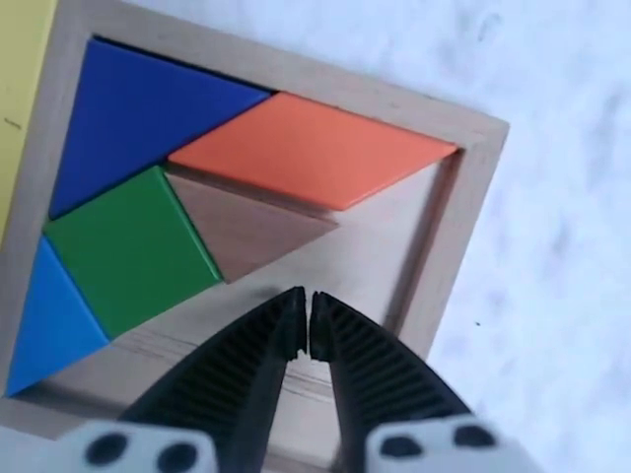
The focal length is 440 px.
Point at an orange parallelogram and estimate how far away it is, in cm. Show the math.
Position in the image: (311, 148)
Edge pixels: (298, 198), (326, 105)
Apparent span = sqrt((326 - 298)^2 + (198 - 105)^2) = 97 px
Physical span: about 2.6 cm
Distance = focal length * physical span / apparent span = 440 * 2.6 / 97 = 11.8 cm
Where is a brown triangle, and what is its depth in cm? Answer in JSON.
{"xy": [247, 232], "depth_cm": 11.9}
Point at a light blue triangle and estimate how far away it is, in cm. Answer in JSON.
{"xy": [49, 315], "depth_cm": 12.2}
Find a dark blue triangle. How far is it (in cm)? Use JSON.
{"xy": [133, 103], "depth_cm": 11.6}
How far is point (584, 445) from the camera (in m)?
0.139
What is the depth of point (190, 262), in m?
0.120
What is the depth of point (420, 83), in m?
0.126
